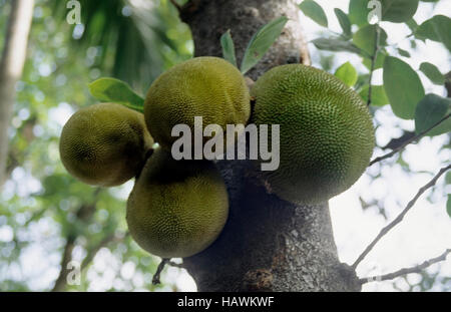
Input: Which of these is bigger in the real scene: the green leaf at 402,87 or the cluster of jackfruit at 222,102?
Output: The cluster of jackfruit.
Input: I'd like to know the width of the jackfruit at 313,132. Measure in m.
Output: 0.25 m.
Input: Please estimate how far the twig at 373,63 lies from the green leaf at 402,87. Measure in m.
Output: 0.08 m.
Input: 0.04 m of clearance, enough for the green leaf at 402,87? Answer yes or no.
Output: No.
Input: From the cluster of jackfruit at 222,102, how far is the jackfruit at 313,132? Measure in m.
Output: 0.17 m.
